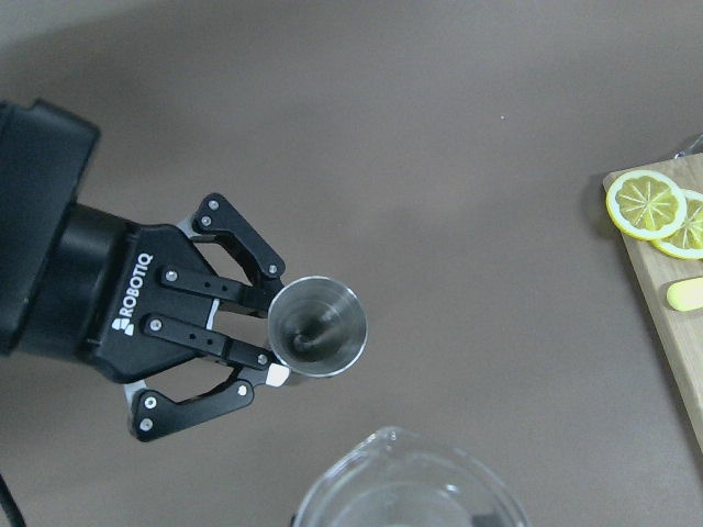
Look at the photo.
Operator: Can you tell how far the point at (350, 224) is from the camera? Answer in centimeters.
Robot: 44 centimeters.
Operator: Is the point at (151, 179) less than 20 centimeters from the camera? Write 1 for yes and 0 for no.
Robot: 0
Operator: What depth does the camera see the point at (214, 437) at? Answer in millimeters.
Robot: 394 millimeters.
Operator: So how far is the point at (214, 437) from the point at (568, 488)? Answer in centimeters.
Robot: 27 centimeters.
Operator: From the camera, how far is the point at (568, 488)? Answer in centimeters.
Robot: 38 centimeters.
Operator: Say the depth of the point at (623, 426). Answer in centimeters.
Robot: 39 centimeters.
